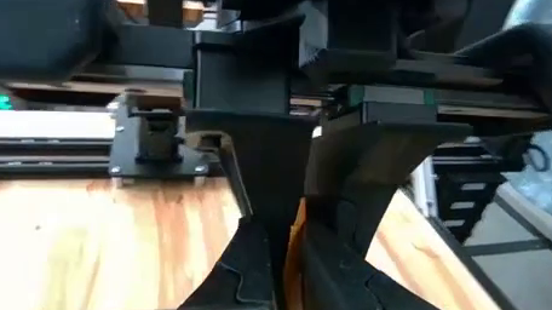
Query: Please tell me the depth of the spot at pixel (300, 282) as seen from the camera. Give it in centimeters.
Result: Estimated at 9.2 centimeters.
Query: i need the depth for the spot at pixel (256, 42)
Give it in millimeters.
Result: The camera is 100 millimeters from the spot at pixel (256, 42).
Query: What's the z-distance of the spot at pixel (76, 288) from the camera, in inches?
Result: 14.6 inches or so.
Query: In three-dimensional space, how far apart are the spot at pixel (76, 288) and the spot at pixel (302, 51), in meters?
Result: approx 0.375 meters
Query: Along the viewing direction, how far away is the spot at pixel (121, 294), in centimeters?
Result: It's roughly 37.3 centimeters from the lens.
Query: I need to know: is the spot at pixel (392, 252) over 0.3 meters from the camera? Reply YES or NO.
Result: YES
